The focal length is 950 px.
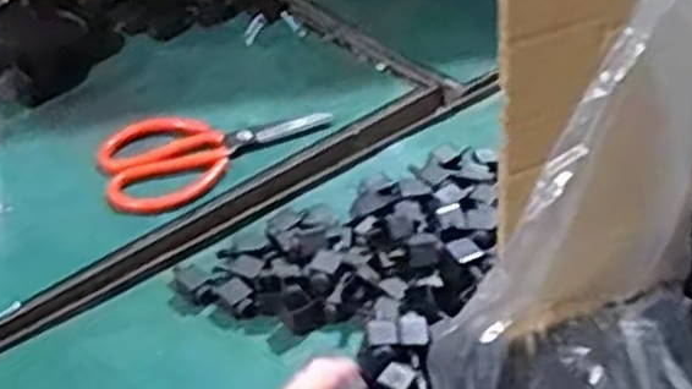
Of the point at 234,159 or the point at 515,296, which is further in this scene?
the point at 234,159

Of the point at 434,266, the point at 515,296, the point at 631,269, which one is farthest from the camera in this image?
the point at 434,266

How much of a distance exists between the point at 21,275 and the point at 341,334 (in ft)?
0.75

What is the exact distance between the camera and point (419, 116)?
0.77 meters

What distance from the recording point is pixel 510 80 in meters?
0.47

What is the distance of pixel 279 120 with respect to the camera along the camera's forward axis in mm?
777

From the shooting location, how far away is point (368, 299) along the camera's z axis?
61.7 centimetres

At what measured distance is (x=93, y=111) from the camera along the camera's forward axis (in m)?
0.79

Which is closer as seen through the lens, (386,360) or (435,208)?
(386,360)

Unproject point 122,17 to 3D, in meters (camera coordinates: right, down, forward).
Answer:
(-0.207, -0.164, 0.868)

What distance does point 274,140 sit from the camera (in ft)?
2.48

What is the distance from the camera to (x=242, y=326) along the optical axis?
24.58 inches

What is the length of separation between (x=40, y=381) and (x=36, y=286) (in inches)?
3.44

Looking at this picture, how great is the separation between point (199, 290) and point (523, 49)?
283 mm

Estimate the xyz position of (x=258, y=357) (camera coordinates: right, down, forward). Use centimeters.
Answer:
(-5.7, 10.6, 61.3)

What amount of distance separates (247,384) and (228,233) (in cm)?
12.8

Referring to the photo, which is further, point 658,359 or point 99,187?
point 99,187

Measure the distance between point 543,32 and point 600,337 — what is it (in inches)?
7.12

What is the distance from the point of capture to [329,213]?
682 millimetres

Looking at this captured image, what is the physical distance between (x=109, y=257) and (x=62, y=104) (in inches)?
7.80

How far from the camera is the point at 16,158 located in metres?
0.75

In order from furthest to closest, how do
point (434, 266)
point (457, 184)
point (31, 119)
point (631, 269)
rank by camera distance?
point (31, 119) > point (457, 184) > point (434, 266) > point (631, 269)

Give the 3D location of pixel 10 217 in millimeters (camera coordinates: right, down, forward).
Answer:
(-253, 17, 697)
